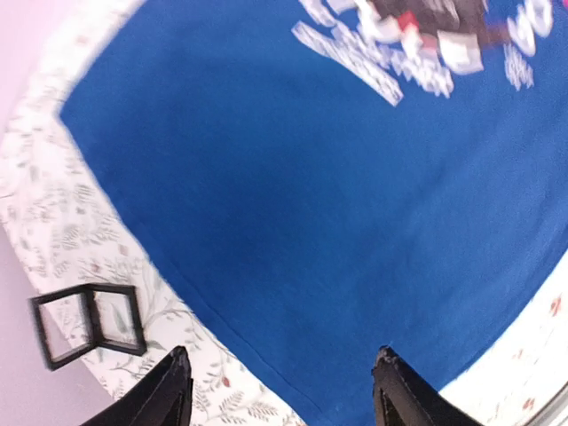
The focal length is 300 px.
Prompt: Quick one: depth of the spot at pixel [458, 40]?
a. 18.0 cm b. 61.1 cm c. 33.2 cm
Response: a

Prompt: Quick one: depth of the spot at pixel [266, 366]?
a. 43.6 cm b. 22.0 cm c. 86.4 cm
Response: b

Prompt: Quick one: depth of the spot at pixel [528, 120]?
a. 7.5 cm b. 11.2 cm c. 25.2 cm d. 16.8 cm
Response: d

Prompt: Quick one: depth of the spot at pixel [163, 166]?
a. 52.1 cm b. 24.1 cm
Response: b

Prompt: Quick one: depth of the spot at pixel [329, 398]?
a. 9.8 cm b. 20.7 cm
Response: b

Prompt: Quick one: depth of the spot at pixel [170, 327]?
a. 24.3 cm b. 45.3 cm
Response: a

